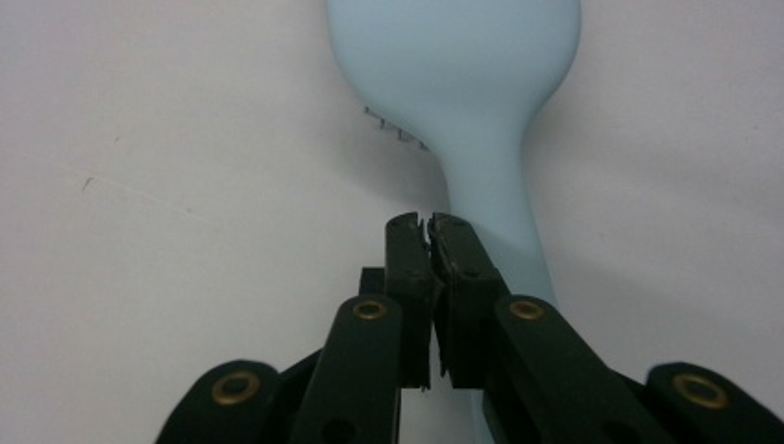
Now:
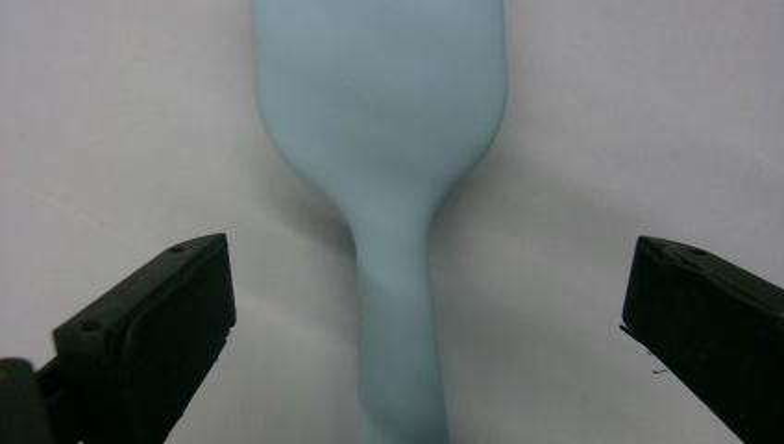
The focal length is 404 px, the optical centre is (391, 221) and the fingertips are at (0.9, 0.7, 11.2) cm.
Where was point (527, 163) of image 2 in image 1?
[605, 98]
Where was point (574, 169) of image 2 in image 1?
[657, 97]
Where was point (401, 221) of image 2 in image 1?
[491, 139]
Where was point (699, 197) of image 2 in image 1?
out of view
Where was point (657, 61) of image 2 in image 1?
out of view
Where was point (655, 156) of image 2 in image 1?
[748, 71]
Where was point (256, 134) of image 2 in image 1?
[328, 106]
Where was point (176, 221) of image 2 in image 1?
[256, 198]
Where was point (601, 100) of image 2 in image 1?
[674, 27]
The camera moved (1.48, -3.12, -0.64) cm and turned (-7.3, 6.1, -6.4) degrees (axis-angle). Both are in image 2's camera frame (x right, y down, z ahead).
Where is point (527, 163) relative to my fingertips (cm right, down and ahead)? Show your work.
Same point in image 1: (605, 98)
Lens distortion: small
Corrected for the turn = (605, 98) rotated by (7.3, -6.1, 6.4) degrees = (575, 70)
Parallax in y = 70 - 163 = -93 px
Pixels from centre = 70 - 221 = -151 px
Depth = (focal length * move down - pixels from centre * move ahead) / parallax = (404 * (-3.12) - (-151) * (-0.64)) / (-93) = (-1260.48 - 96.64) / (-93) = -1357.12 / (-93) = 14.6 cm
Right of the camera = (x - centre x) * depth / focal length = (527 - 391) * 14.6 / 404 = 4.9 cm
Down from the camera = (y - centre y) * depth / focal length = (163 - 221) * 14.6 / 404 = -2.1 cm
Offset = (right, down, depth) - fingertips = (4.9, -2.1, 14.6) - (0.9, 0.7, 11.2) = (4.0, -2.8, 3.4) cm
Between the fingers? no
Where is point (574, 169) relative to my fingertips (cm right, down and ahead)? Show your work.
Same point in image 1: (657, 97)
Lens distortion: small
Corrected for the turn = (657, 97) rotated by (7.3, -6.1, 6.4) degrees = (623, 76)
Parallax in y = 76 - 169 = -93 px
Pixels from centre = 76 - 221 = -145 px
Depth = (focal length * move down - pixels from centre * move ahead) / parallax = (404 * (-3.12) - (-145) * (-0.64)) / (-93) = (-1260.48 - 92.8) / (-93) = -1353.28 / (-93) = 14.6 cm
Right of the camera = (x - centre x) * depth / focal length = (574 - 391) * 14.6 / 404 = 6.6 cm
Down from the camera = (y - centre y) * depth / focal length = (169 - 221) * 14.6 / 404 = -1.9 cm
Offset = (right, down, depth) - fingertips = (6.6, -1.9, 14.6) - (0.9, 0.7, 11.2) = (5.7, -2.6, 3.4) cm
Between the fingers? no
